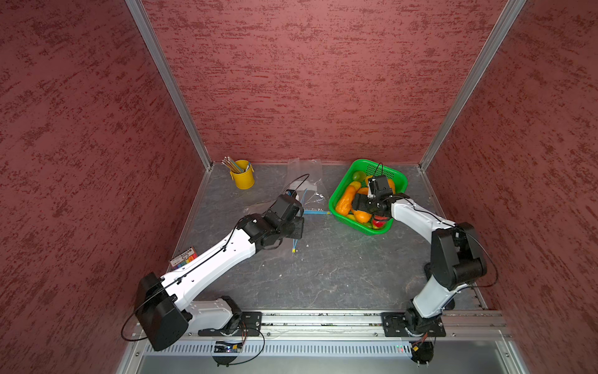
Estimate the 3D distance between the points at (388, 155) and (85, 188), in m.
1.20
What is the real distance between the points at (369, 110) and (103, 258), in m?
1.07
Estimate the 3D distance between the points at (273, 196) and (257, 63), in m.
0.57
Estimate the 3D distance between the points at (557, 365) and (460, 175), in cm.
64.7
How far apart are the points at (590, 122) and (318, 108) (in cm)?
79.8
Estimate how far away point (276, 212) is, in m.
0.58
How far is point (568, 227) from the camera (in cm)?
57.9
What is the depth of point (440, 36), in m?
0.79
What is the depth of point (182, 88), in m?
0.94
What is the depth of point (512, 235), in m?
0.73
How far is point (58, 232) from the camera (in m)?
0.51
